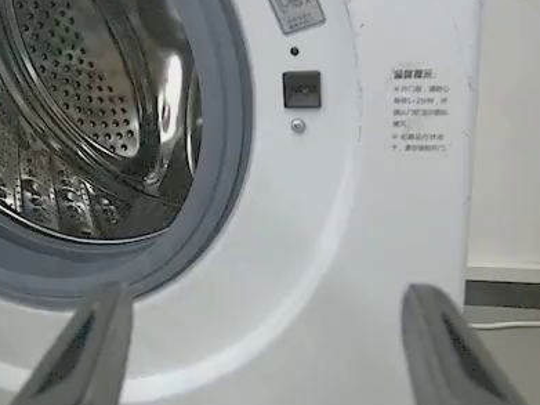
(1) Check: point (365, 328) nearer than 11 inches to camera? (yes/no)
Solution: No.
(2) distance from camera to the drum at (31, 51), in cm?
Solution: About 73 centimetres.
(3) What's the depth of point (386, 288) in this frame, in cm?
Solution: About 43 centimetres.
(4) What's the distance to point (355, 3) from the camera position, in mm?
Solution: About 380 millimetres.
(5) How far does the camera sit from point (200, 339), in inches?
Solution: About 20 inches.
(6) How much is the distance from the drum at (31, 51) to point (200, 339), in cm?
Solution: About 40 centimetres.
